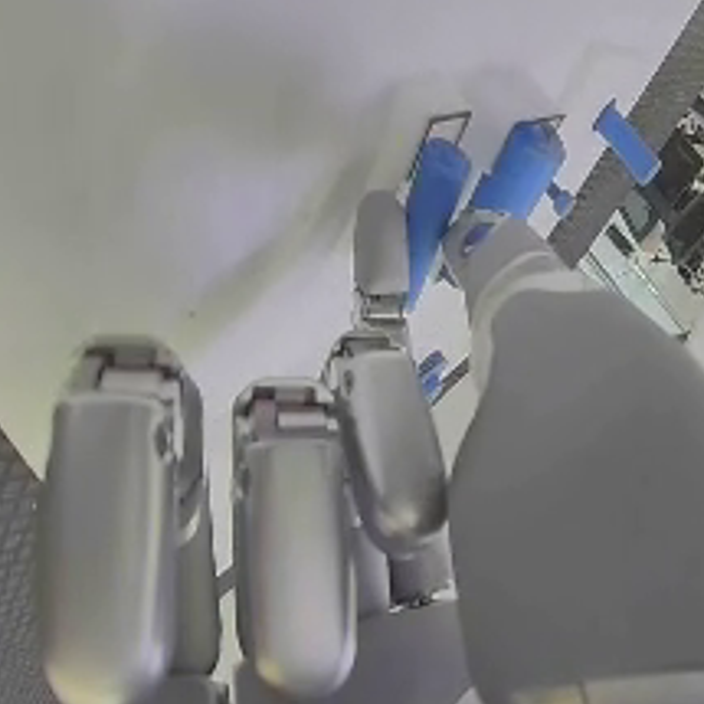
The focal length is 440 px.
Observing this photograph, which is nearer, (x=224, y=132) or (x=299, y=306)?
(x=224, y=132)

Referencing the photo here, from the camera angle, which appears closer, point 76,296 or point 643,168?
point 76,296

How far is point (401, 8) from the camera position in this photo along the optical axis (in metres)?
0.089

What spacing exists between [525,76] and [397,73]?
0.067 m

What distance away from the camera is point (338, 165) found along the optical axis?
4.52 inches

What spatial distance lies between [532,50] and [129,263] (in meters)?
0.136

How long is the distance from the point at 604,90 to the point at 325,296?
17.7 centimetres

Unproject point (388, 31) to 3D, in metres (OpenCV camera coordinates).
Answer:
(0.006, -0.059, 0.092)

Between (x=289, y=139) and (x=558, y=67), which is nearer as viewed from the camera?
(x=289, y=139)

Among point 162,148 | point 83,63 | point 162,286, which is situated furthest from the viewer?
point 162,286

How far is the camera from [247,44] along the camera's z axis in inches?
2.95

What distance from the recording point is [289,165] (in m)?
0.103

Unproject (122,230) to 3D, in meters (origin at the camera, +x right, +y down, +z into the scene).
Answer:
(-0.048, -0.019, 0.085)

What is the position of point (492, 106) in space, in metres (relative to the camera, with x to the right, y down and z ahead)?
(0.047, -0.069, 0.139)

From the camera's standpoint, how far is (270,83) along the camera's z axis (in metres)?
0.084

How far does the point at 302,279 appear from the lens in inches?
5.59

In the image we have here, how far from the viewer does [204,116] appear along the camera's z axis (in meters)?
0.080

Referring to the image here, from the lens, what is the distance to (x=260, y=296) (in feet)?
0.435

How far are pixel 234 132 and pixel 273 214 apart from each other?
0.087 ft

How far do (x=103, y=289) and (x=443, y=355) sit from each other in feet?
1.055

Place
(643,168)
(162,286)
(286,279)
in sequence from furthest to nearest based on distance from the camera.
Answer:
(643,168) > (286,279) > (162,286)

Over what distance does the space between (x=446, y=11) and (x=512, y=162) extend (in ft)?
0.162

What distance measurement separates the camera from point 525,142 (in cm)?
12.8
